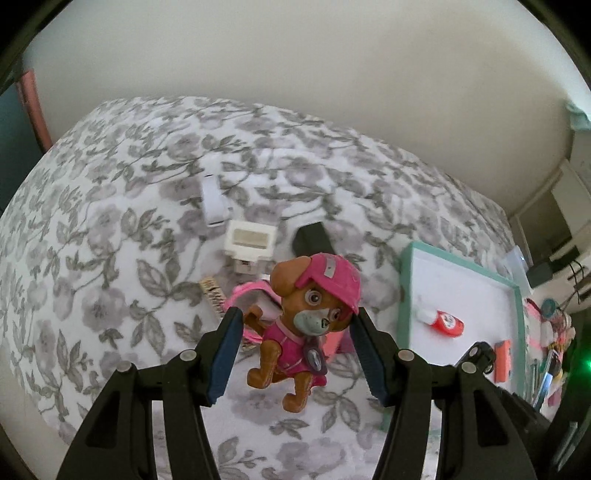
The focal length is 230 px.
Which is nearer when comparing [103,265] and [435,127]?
[103,265]

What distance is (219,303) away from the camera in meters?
0.21

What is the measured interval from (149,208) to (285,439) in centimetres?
31.2

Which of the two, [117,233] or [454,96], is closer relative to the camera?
[117,233]

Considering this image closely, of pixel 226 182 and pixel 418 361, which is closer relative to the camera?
pixel 418 361

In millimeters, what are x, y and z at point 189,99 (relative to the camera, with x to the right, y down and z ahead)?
(-250, -368, 406)

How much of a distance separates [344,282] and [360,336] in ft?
0.09

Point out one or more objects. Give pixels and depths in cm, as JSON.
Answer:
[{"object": "floral cloth", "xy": [110, 266], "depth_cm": 20.7}, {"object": "pink helmet", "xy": [338, 282], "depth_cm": 9.7}, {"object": "tray", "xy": [406, 280], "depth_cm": 24.0}, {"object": "patterned gold strip", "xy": [214, 295], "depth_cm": 20.6}, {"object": "black block", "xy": [310, 240], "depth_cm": 22.1}, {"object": "white clip", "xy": [212, 203], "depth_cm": 22.9}]

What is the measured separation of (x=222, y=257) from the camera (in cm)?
24.1

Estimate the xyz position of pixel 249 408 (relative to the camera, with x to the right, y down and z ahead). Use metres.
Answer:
(-0.042, 0.143, 0.173)

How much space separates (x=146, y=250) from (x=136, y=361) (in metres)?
0.13

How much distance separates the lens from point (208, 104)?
39.9 cm

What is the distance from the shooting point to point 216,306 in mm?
209

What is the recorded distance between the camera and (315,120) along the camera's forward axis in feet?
1.34

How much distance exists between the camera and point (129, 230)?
233mm

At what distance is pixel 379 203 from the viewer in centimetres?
31.6

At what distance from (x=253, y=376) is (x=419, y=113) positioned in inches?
21.04

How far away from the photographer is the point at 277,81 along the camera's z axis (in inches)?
15.22
